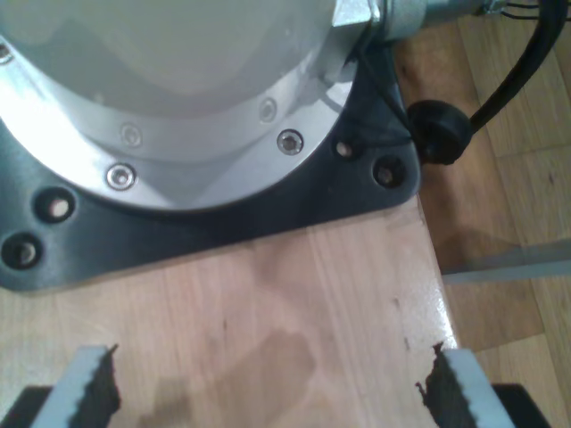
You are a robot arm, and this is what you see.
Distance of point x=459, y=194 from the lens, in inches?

Looks like 40.5 inches.

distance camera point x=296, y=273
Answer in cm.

Maybe 18.7 centimetres.

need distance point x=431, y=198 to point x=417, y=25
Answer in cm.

They're about 88.4 centimetres apart.

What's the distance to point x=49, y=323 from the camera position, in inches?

The depth is 6.8 inches.

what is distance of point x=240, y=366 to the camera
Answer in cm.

18.0 centimetres.

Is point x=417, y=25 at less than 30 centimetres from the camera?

yes

